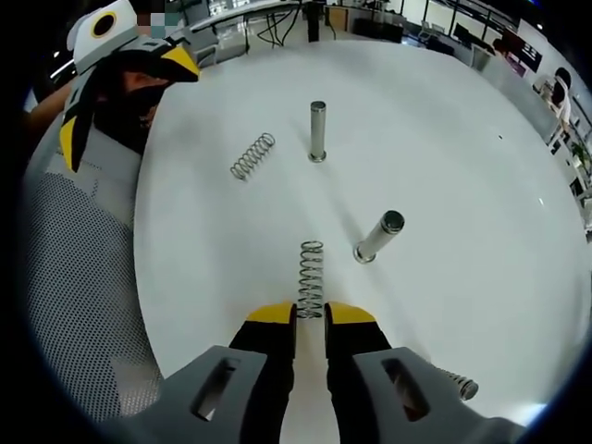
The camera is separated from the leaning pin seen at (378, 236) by 9cm.
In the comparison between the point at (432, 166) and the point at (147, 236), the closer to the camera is the point at (147, 236).
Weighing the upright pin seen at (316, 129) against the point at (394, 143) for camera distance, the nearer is the upright pin seen at (316, 129).
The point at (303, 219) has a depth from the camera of 15cm.
